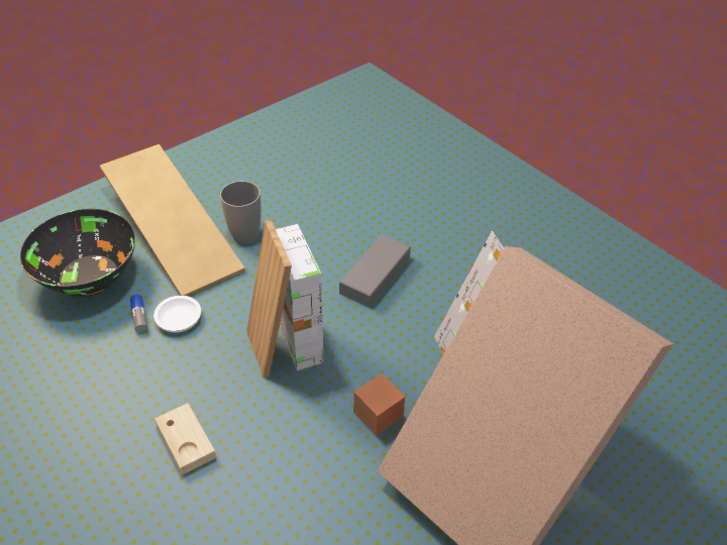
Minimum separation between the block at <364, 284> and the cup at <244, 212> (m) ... 0.137
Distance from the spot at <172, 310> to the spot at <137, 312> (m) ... 0.040
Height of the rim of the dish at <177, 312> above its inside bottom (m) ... 0.008
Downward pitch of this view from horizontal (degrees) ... 46
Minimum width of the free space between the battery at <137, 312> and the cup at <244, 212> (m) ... 0.139
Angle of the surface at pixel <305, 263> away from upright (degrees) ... 90
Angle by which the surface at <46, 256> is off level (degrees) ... 55
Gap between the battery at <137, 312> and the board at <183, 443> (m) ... 0.125
